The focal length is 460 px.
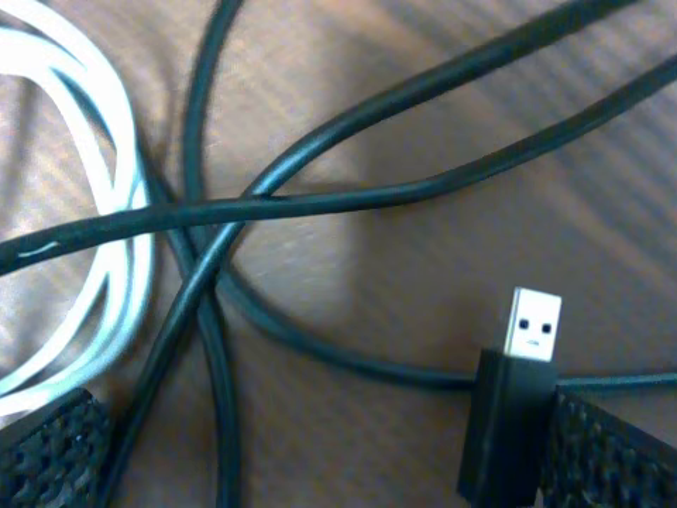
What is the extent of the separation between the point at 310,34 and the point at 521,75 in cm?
5.3

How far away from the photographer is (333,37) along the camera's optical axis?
0.112m

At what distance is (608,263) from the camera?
4.28 inches

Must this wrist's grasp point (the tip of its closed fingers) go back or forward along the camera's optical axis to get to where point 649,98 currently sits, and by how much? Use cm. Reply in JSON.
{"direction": "forward", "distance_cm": 2.1}

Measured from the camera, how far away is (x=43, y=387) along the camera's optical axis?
93 mm

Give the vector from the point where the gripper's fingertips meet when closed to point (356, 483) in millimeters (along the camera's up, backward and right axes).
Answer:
(-15, -3, 9)

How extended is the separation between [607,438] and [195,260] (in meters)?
0.084

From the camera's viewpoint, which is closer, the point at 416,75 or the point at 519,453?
the point at 519,453

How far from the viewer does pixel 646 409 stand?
10.4 cm

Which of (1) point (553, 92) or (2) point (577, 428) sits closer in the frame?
(2) point (577, 428)

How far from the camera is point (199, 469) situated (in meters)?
0.096

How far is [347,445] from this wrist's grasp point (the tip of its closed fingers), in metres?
0.011

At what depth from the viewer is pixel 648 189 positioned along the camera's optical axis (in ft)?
0.368

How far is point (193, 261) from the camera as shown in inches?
3.93

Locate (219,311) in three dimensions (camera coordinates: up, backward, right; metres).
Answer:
(-0.013, -0.101, -0.027)

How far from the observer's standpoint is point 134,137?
10.2cm

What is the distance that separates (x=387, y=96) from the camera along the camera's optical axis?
0.109 metres

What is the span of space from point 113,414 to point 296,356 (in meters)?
0.041

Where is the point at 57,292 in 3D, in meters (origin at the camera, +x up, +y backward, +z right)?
(-0.009, -0.099, -0.063)

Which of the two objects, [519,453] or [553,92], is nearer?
[519,453]

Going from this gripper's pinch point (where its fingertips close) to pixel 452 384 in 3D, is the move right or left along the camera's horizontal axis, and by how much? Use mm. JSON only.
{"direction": "right", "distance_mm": 30}

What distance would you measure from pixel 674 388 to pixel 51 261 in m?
0.143

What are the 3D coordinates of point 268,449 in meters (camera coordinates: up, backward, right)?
(-0.042, -0.097, -0.015)
